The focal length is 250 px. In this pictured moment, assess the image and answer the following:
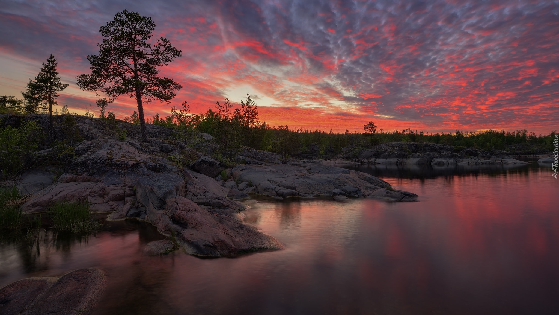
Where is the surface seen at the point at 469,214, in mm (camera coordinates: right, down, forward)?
(15379, 4610, 20562)

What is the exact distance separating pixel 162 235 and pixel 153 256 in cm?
269

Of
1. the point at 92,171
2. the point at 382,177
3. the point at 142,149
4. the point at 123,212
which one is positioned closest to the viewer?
the point at 123,212

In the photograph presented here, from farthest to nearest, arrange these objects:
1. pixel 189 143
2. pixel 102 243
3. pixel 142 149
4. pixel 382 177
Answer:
pixel 382 177 > pixel 189 143 > pixel 142 149 > pixel 102 243

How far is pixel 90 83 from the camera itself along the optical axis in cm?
2547

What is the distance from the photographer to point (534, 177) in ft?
152

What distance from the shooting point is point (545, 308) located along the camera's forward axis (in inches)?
303

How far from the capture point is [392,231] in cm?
1541

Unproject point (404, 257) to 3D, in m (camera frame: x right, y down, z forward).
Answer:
(5.64, 4.51, 11.48)

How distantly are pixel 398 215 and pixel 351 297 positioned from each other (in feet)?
43.3

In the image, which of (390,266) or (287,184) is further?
(287,184)

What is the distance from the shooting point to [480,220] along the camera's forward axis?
18.6 meters

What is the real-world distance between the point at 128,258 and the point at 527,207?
31742 mm

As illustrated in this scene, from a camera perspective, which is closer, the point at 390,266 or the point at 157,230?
the point at 390,266

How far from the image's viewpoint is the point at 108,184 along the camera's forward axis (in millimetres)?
19297

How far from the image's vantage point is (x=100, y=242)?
498 inches

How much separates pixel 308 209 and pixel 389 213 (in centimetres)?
638

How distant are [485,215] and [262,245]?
19.0 meters

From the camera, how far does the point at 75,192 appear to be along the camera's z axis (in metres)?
17.6

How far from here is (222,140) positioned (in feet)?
126

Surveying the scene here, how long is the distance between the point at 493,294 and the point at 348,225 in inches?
334

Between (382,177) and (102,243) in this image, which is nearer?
(102,243)

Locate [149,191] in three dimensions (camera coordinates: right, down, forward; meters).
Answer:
(-8.42, 2.18, 16.41)
